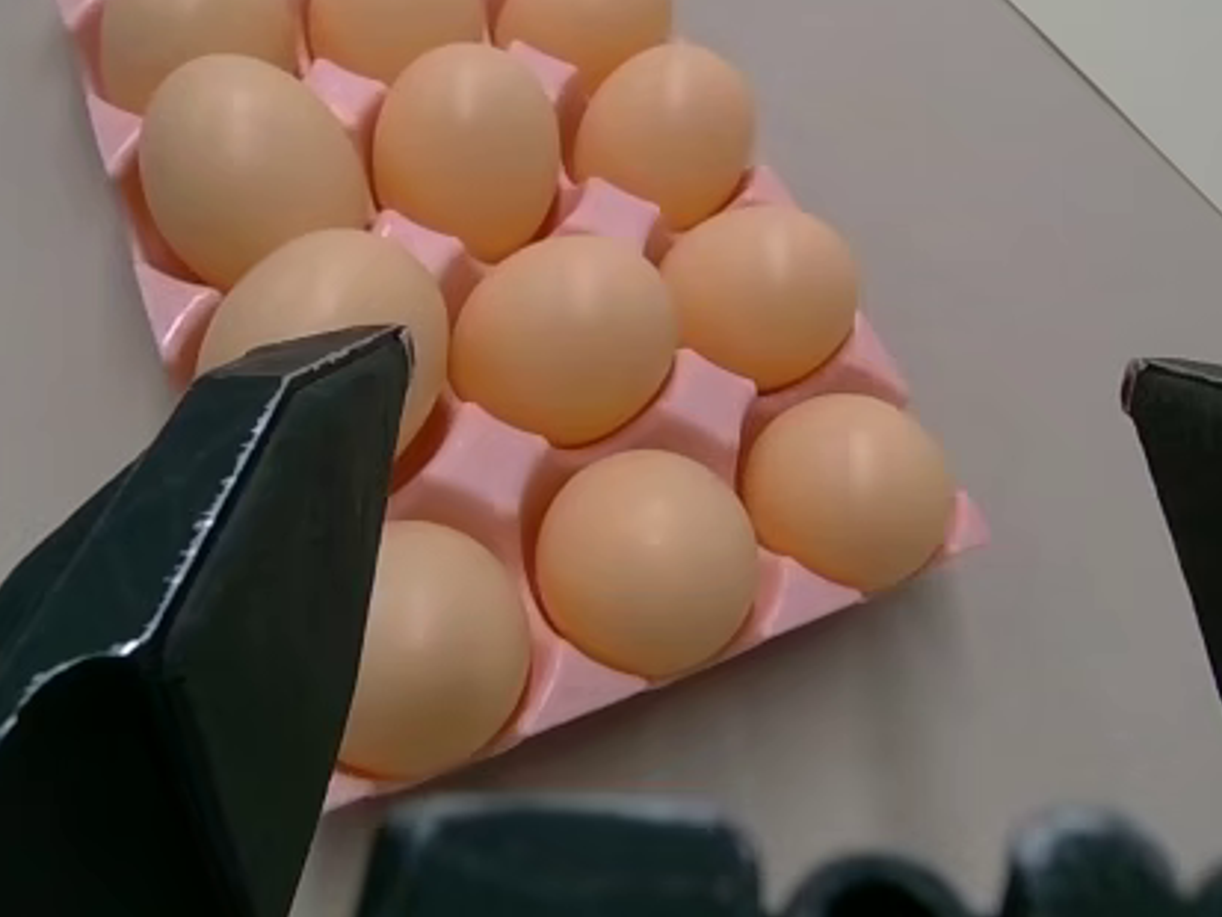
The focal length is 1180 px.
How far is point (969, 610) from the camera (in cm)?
24.5
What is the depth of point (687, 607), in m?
0.193
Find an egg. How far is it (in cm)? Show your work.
Pixel: (643, 542)
Opposite edges: (548, 511), (749, 611)
Size in the image = √((749 − 548)² + (611 − 511)²) = 225 px
Actual size ≈ 3.9 cm
Distance = focal length × actual size ÷ size in the image = 1180 × 3.9 ÷ 225 = 20.5 cm
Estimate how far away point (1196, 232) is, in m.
0.353
